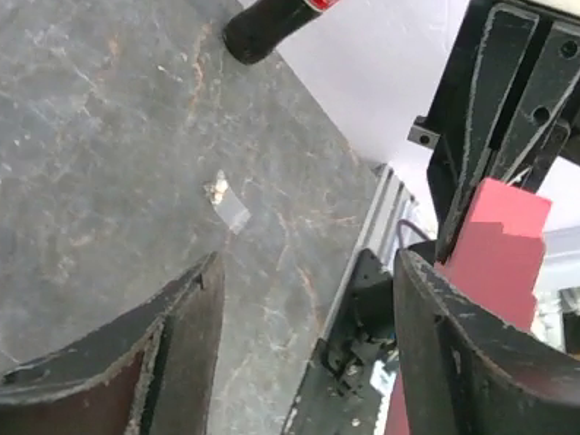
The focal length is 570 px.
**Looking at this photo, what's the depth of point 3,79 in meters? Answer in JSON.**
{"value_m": 0.467}

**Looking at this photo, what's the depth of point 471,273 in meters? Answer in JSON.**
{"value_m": 0.228}

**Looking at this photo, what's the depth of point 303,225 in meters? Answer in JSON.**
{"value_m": 0.691}

